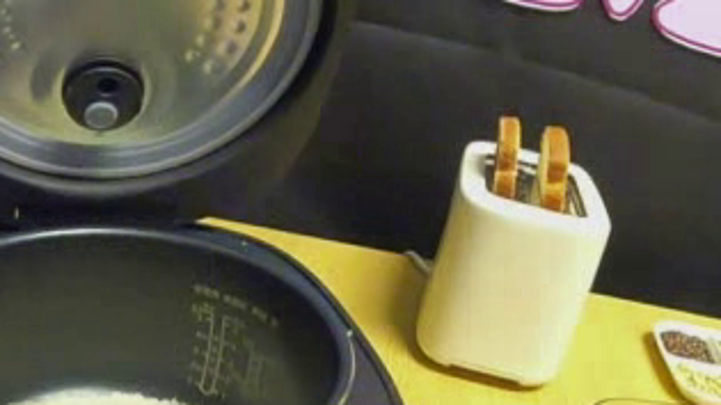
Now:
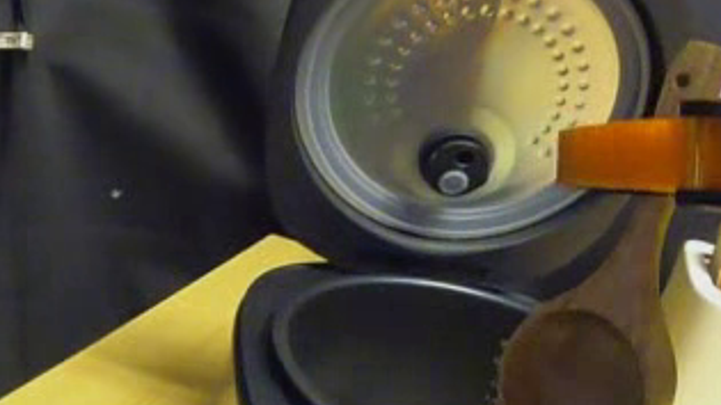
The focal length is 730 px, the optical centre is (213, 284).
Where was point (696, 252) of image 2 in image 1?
[477, 155]
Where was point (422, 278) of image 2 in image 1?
[86, 226]
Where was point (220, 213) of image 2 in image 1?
out of view
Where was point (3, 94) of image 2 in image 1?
out of view
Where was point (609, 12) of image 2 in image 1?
out of view
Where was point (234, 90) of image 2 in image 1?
out of view
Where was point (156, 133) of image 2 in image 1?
out of view
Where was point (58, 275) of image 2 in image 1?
out of view
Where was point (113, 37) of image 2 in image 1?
out of view
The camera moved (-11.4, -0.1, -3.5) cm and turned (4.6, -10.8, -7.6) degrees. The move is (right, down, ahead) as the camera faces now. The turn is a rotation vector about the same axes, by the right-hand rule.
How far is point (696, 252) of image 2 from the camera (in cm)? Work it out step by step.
Same point in image 1: (477, 155)
Lens distortion: too large to triangulate
Estimated depth ~ 60.1 cm
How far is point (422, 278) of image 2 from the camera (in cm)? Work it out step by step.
Same point in image 1: (86, 226)
Lens distortion: too large to triangulate
Estimated depth ~ 42.0 cm
